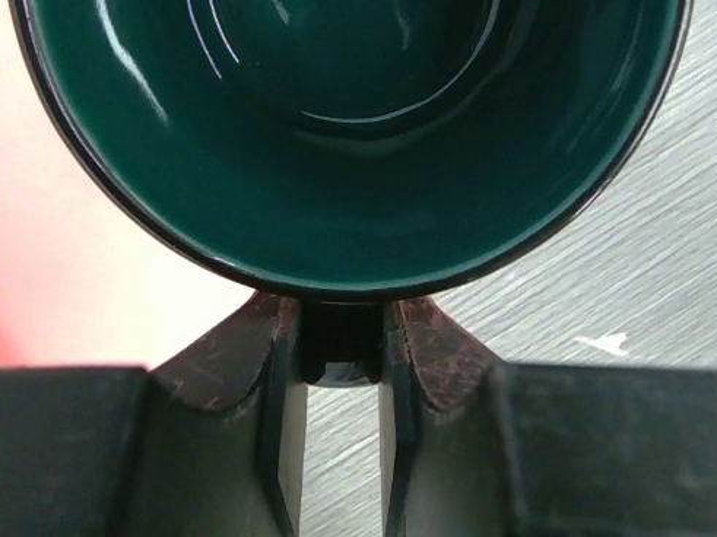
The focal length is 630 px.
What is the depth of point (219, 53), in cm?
15.3
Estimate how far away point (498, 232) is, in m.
0.108
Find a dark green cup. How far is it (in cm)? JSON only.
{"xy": [352, 25], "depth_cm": 15.7}
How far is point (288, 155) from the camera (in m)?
0.143
